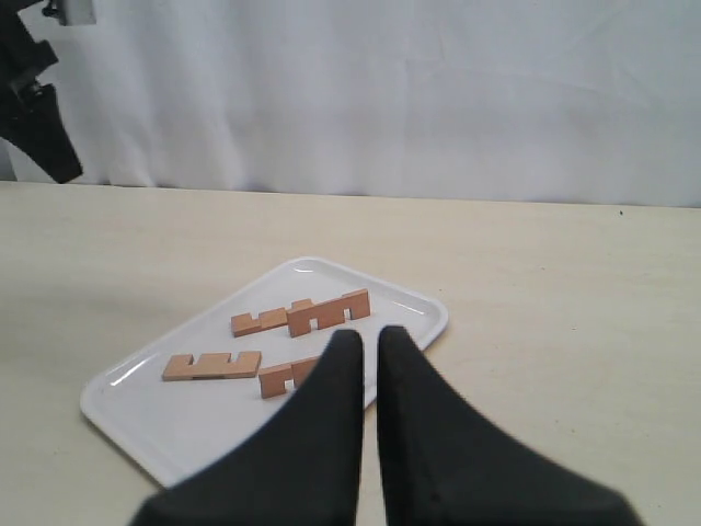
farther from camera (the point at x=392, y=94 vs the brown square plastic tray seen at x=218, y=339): No brown square plastic tray in this image.
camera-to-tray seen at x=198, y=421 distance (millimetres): 384
